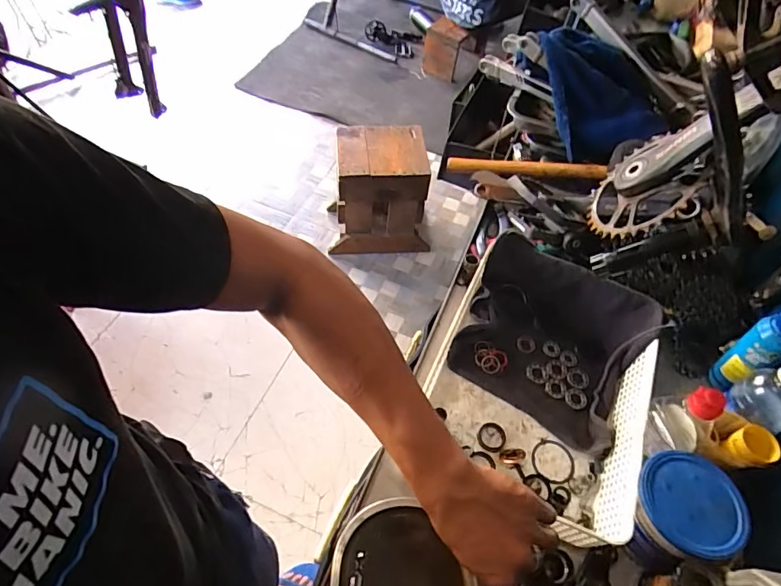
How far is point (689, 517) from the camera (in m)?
0.470
